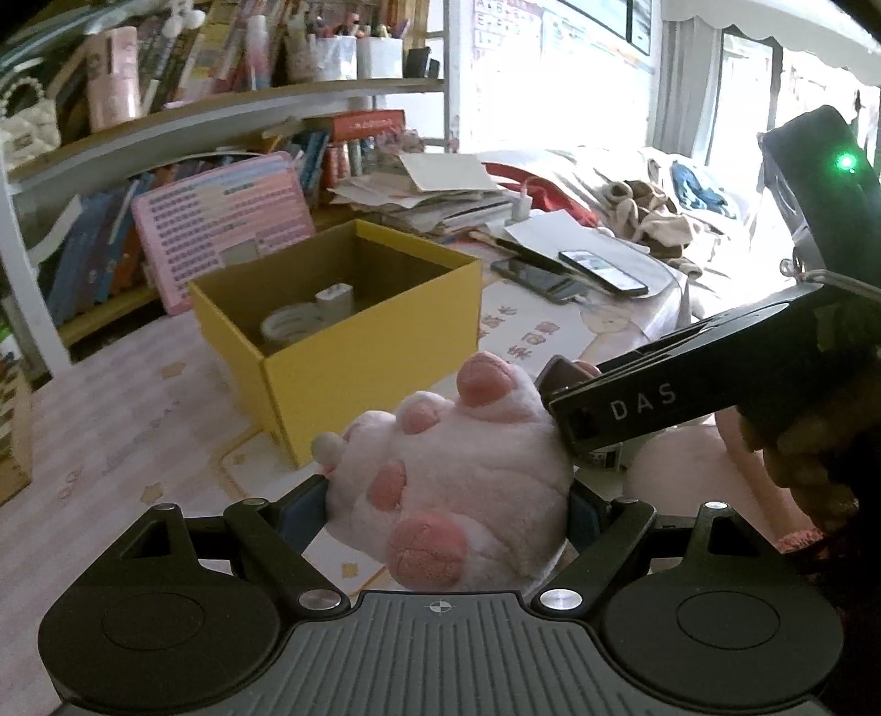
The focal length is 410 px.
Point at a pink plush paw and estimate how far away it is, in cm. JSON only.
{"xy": [451, 479], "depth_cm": 11.0}
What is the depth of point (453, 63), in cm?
75.4
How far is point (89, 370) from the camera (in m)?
0.446
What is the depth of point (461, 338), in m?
0.430
